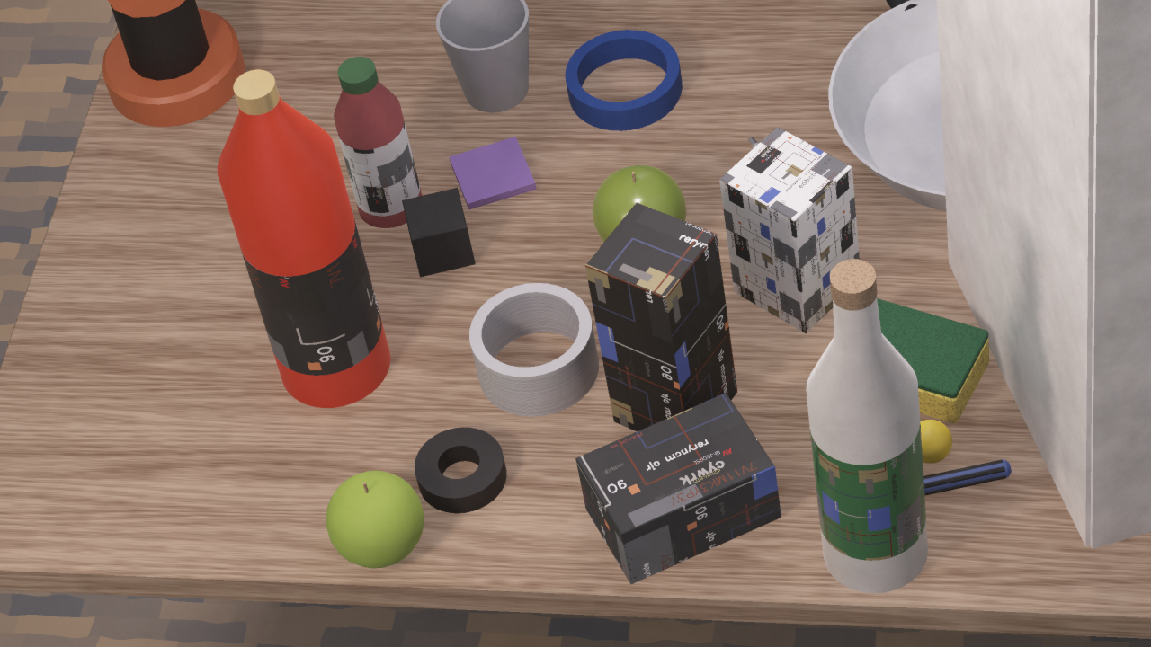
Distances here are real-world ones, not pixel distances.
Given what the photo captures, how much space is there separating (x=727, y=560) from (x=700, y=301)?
19.1cm

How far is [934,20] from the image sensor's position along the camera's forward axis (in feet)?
8.052

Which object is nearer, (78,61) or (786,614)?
(786,614)

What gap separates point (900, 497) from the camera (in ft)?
6.691

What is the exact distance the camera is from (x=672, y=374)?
2152mm

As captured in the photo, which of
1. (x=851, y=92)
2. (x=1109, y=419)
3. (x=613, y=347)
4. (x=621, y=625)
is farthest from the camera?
(x=621, y=625)

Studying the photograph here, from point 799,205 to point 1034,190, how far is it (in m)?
0.262

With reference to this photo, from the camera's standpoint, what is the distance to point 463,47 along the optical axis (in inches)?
95.35

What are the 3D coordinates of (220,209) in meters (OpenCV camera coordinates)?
(-0.296, -0.095, 2.453)

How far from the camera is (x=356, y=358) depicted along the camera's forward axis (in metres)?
2.264

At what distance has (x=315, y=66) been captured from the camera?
2.552m

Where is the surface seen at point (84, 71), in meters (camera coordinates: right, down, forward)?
(-0.655, -0.337, 3.929)

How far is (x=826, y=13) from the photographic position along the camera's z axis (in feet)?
8.252

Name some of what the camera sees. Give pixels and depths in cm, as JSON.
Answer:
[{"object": "bottle", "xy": [866, 445], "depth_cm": 198.7}]

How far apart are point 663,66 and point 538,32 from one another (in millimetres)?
125

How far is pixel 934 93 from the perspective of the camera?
2.431 meters

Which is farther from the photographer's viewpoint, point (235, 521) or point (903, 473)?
point (235, 521)

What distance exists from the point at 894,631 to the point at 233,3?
1056mm
